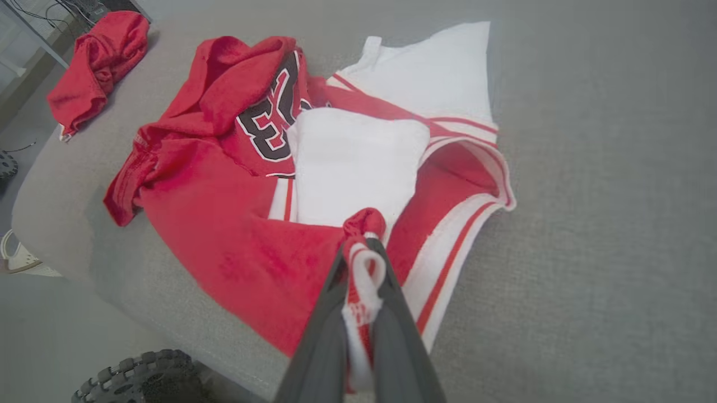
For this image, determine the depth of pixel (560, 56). 212 mm.
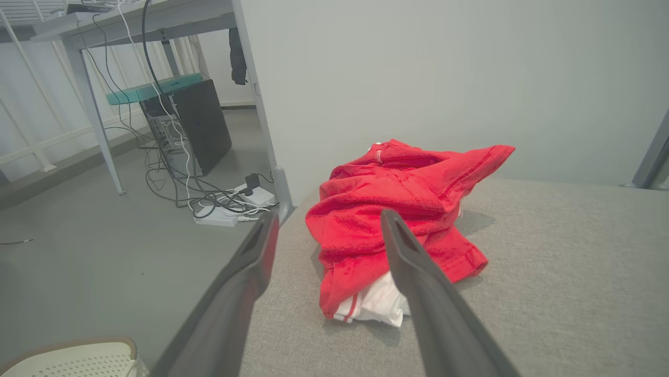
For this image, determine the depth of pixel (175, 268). 871 mm.
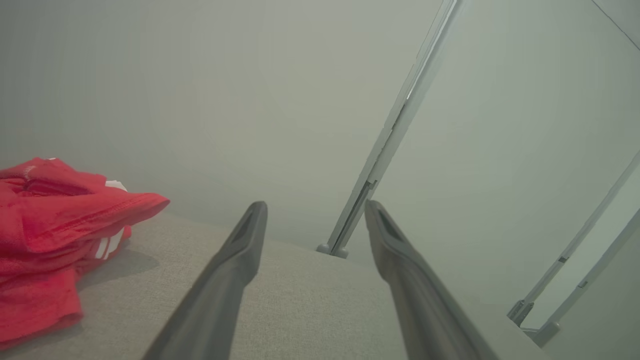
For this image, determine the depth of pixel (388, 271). 79 mm.
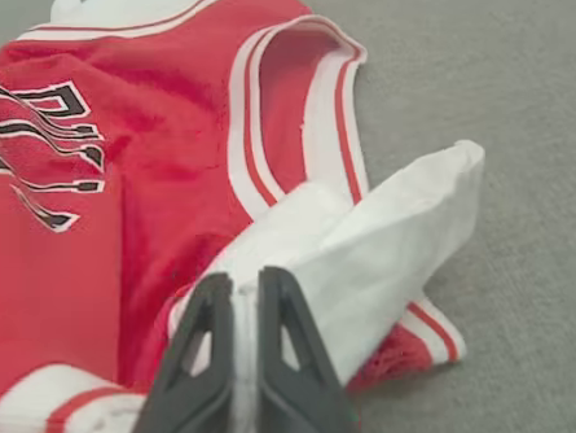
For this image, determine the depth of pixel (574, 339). 179 mm.
